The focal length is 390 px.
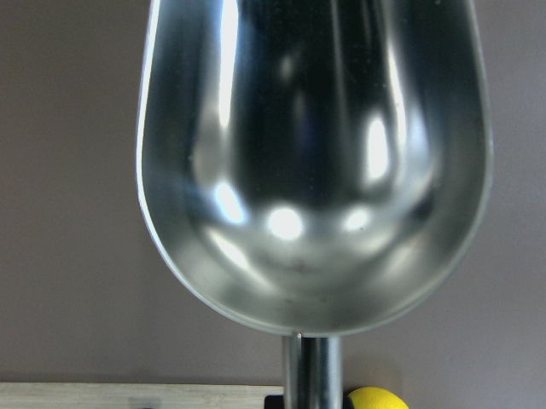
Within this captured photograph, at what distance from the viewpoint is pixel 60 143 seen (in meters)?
0.329

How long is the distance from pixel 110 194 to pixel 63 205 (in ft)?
0.137

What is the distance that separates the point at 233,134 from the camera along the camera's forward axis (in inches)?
5.02

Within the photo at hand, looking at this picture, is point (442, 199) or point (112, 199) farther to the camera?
point (112, 199)

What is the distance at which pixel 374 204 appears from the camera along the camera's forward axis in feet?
0.419

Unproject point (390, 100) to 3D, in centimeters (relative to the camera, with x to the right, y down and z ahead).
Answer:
(3.7, -3.3, 12.7)

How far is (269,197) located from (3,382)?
417mm

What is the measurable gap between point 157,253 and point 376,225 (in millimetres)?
283

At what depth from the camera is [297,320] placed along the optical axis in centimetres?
11.8

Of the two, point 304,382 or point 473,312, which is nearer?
point 304,382

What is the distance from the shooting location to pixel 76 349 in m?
0.390

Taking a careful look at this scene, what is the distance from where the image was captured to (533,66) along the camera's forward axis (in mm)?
355

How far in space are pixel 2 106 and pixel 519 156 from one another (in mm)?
462

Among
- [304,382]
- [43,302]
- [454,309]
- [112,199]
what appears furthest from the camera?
[454,309]

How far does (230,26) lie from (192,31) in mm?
12

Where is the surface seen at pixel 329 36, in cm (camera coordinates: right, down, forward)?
(1.7, -5.3, 12.4)

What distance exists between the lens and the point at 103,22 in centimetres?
30.6

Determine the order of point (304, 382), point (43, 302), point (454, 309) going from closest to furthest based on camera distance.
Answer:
point (304, 382) → point (43, 302) → point (454, 309)

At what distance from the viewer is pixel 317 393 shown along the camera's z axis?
114mm

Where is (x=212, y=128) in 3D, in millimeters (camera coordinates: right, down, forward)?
(-20, -24, 128)

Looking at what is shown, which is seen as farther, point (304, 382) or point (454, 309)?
point (454, 309)

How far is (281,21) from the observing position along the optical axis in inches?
4.88

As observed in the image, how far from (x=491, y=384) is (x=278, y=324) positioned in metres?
0.469
